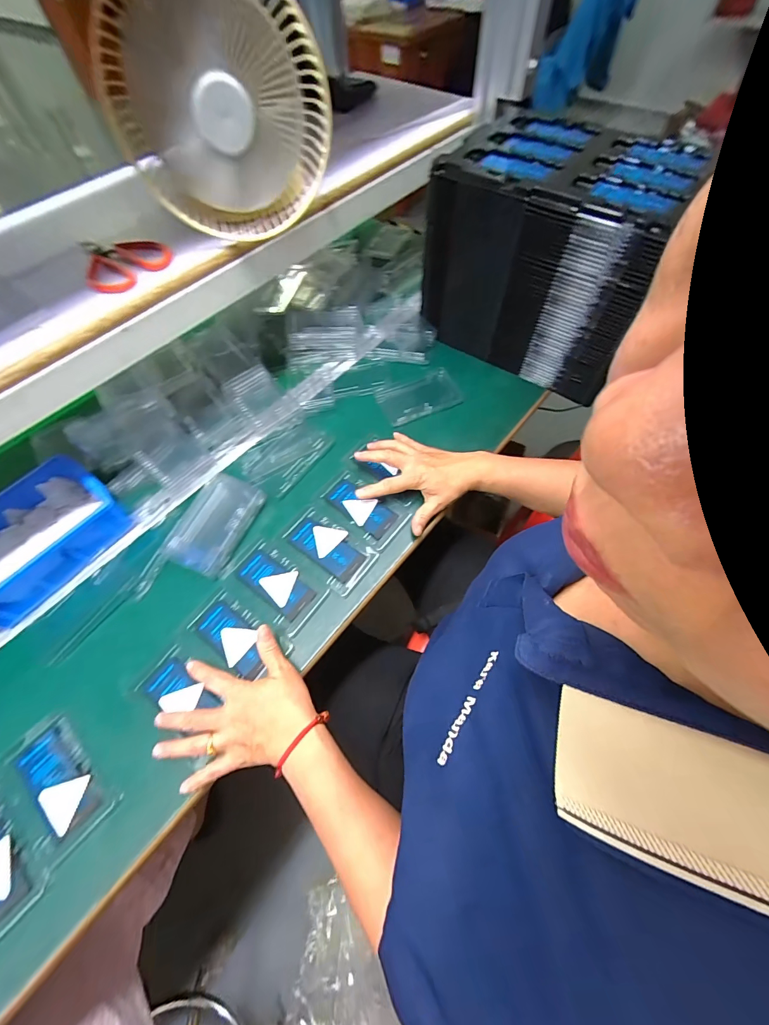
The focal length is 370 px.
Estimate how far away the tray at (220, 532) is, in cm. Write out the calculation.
Edges: (241, 479), (185, 568)
Actual size: about 13.9 cm
Apparent size = sqrt((241 - 185)^2 + (568 - 479)^2) = 105 px
Distance from the camera = focal length * actual size / apparent size = 370 * 13.9 / 105 = 49.0 cm
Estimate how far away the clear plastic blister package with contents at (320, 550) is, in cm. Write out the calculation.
Edges: (298, 519), (359, 580)
Actual size: about 11.3 cm
Apparent size = sqrt((359 - 298)^2 + (580 - 519)^2) = 86 px
Distance from the camera = focal length * actual size / apparent size = 370 * 11.3 / 86 = 48.6 cm
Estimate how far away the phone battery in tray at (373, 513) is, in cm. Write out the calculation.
Edges: (343, 476), (398, 531)
Actual size: about 10.9 cm
Apparent size = sqrt((398 - 343)^2 + (531 - 476)^2) = 78 px
Distance from the camera = focal length * actual size / apparent size = 370 * 10.9 / 78 = 51.7 cm
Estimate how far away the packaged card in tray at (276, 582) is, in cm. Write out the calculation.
Edges: (244, 556), (310, 617)
Actual size: about 11.2 cm
Apparent size = sqrt((310 - 244)^2 + (617 - 556)^2) = 90 px
Distance from the camera = focal length * actual size / apparent size = 370 * 11.2 / 90 = 46.0 cm
